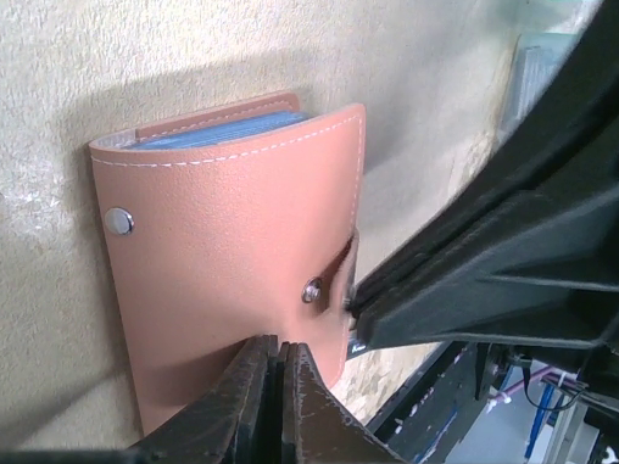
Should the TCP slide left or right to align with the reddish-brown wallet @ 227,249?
Left, I think.
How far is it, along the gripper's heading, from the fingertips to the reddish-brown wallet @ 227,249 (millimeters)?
6 mm ahead.
